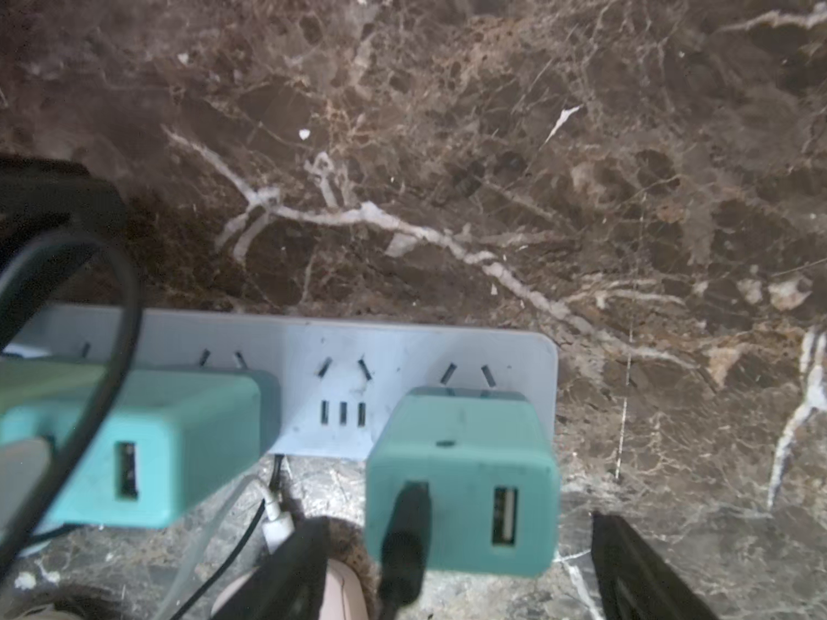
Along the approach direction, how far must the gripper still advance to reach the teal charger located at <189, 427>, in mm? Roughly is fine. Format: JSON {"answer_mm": 6}
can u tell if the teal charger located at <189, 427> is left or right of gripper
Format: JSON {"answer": "left"}
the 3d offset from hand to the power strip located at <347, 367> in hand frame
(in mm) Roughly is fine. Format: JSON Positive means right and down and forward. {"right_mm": -39, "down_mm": -20, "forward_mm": 44}
